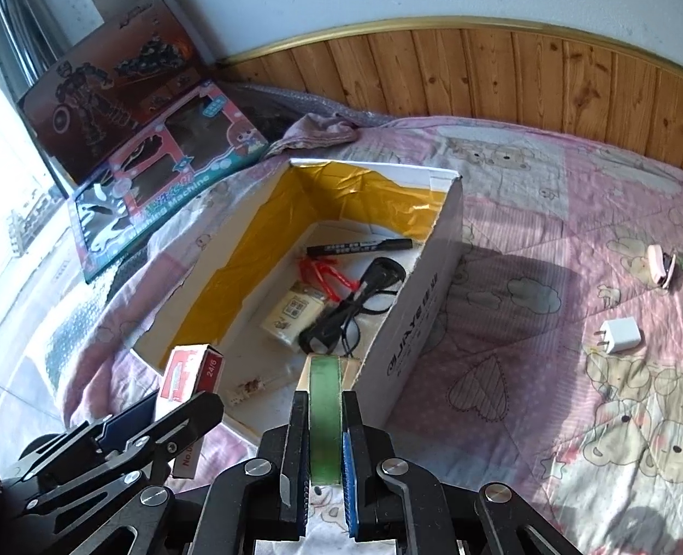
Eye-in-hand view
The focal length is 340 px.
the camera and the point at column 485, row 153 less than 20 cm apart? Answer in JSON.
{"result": false}

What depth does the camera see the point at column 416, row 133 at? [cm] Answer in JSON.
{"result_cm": 62.7}

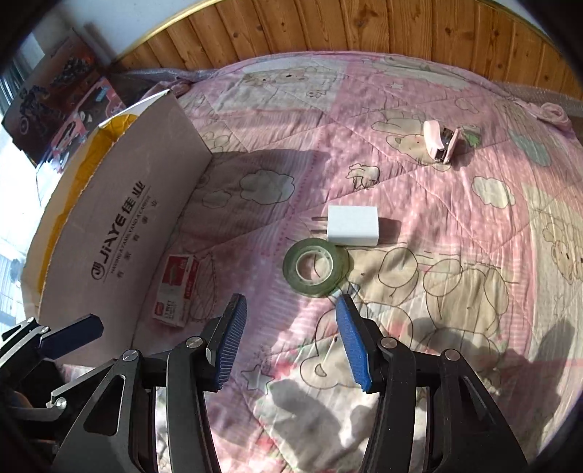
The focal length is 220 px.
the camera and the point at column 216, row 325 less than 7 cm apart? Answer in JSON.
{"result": false}

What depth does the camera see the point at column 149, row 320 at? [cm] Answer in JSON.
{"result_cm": 20.1}

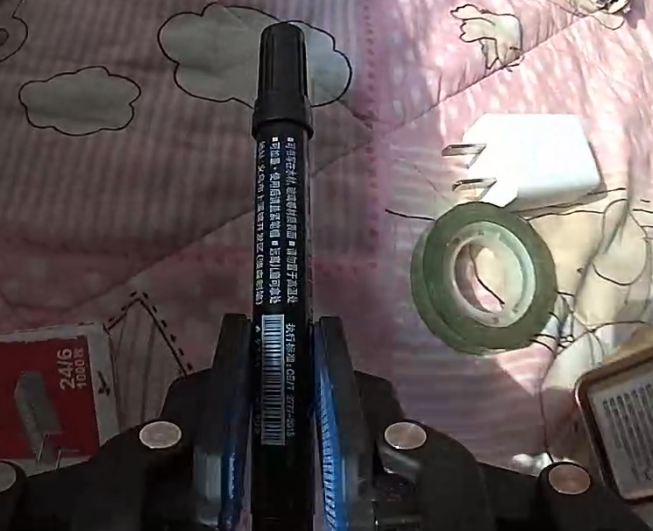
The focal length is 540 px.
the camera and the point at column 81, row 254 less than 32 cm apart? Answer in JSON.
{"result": true}

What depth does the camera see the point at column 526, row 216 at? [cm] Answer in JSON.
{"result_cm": 18.4}

